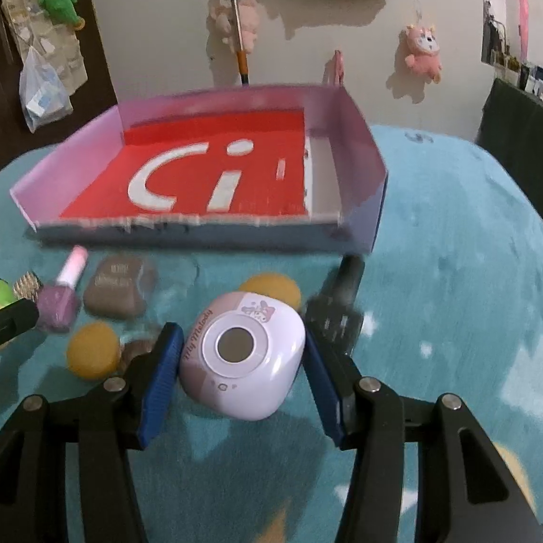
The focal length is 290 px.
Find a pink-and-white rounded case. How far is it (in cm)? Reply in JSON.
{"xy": [245, 363], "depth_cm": 9.7}
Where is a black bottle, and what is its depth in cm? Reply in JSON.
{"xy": [335, 306], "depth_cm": 14.9}
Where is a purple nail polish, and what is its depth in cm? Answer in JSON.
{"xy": [60, 306], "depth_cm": 17.5}
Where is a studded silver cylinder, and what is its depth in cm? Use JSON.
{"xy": [26, 287], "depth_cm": 18.8}
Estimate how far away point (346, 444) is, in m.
0.06
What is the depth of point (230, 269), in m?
0.20
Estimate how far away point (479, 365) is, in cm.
12.1
